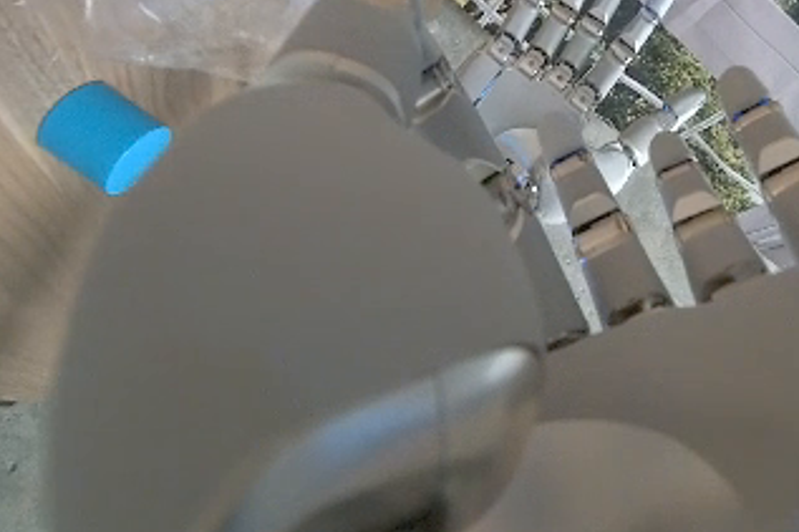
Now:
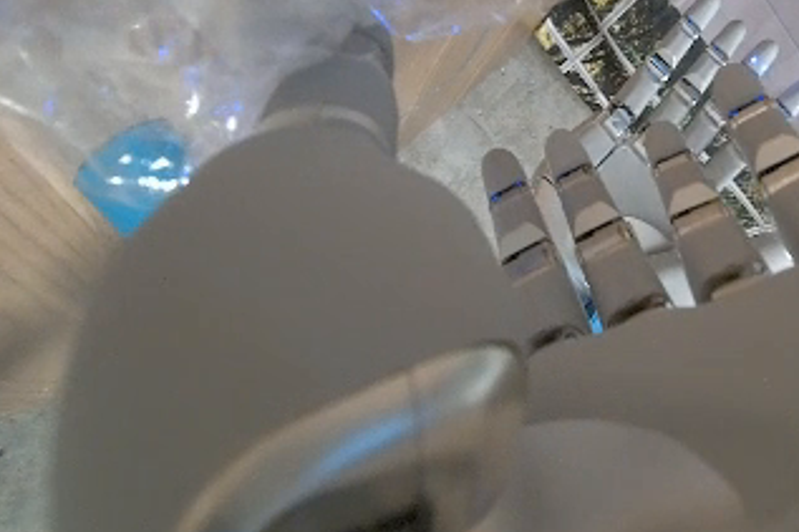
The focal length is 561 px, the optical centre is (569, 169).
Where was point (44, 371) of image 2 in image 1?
[41, 351]
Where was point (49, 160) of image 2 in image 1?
[13, 117]
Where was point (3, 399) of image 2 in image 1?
[11, 378]
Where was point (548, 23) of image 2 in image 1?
out of view
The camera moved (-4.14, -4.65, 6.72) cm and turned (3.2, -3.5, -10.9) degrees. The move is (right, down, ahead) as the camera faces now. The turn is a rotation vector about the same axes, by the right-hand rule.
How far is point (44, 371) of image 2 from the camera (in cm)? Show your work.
In image 1: (41, 351)
Lens distortion: small, but non-square pixels can throw off triangulation
Estimated depth: about 36.0 cm
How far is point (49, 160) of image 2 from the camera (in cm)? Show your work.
In image 1: (13, 117)
Lens distortion: small
Without the rotation = (13, 117) rotated by (-3.2, 3.5, 10.9) degrees = (96, 56)
Shift in y = 56 - 160 = -104 px
Pixels from centre = 56 - 169 = -113 px
Depth = (focal length * move down - pixels from centre * move ahead) / shift = (561 * (-4.65) - (-113) * 6.72) / (-104) = (-2608.65 - (-759.36)) / (-104) = -1849.29 / (-104) = 17.8 cm
